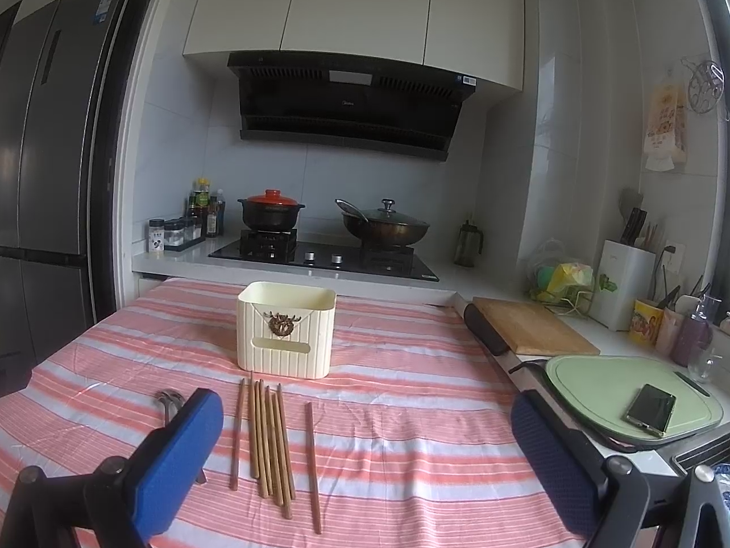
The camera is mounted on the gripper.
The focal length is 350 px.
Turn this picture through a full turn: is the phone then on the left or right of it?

right

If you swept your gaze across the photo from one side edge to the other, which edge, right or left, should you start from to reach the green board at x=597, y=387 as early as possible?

right

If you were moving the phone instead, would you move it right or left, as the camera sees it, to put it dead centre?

left

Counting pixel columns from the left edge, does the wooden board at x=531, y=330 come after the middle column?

yes

